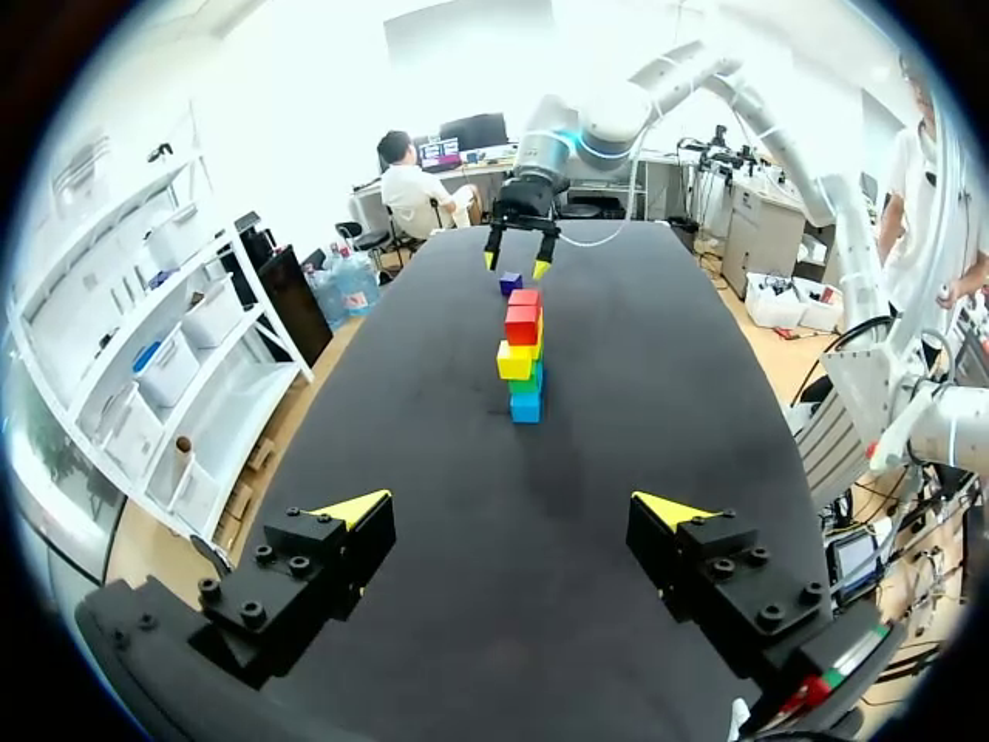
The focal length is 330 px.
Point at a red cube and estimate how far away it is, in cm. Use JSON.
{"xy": [523, 317], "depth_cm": 32.6}
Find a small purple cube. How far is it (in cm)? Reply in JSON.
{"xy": [506, 279], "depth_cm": 56.2}
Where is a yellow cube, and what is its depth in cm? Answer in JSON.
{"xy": [513, 359], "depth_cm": 32.7}
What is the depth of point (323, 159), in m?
2.008
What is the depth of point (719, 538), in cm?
6.1
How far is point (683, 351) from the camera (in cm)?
42.4
